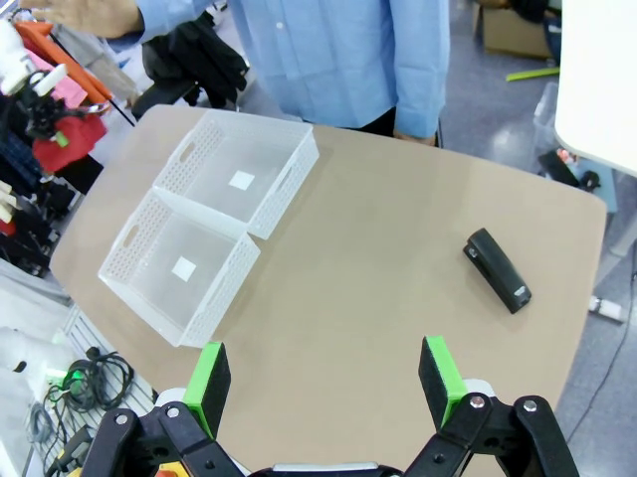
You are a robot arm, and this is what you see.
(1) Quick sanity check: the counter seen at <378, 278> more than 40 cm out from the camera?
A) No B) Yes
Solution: B) Yes
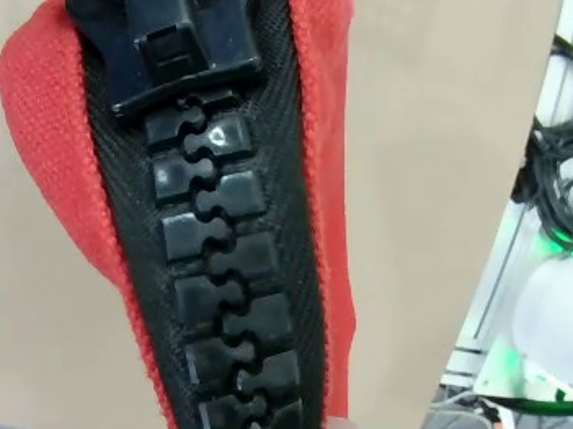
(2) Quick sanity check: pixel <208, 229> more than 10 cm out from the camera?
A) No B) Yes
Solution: A) No
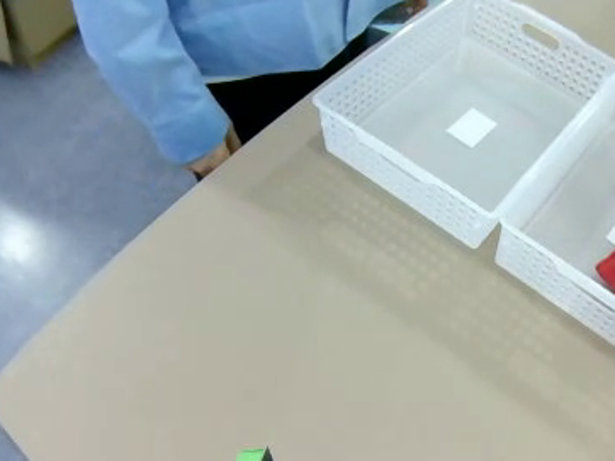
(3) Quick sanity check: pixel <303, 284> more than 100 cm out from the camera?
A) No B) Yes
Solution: A) No
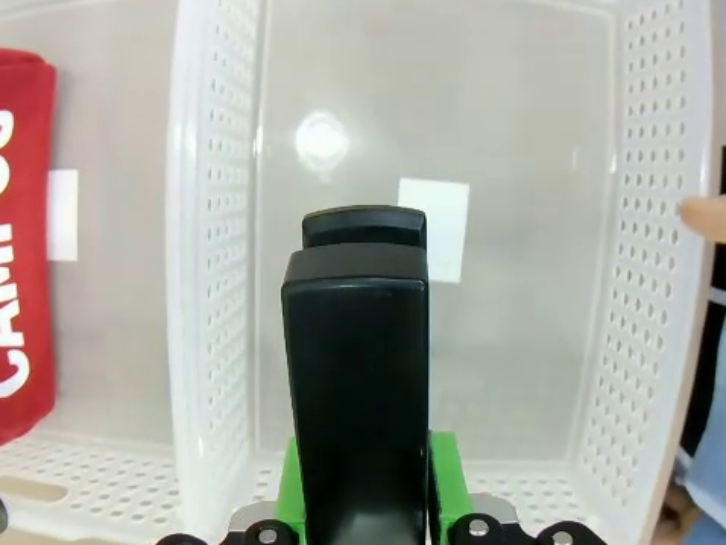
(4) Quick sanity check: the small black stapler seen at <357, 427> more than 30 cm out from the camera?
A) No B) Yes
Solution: A) No
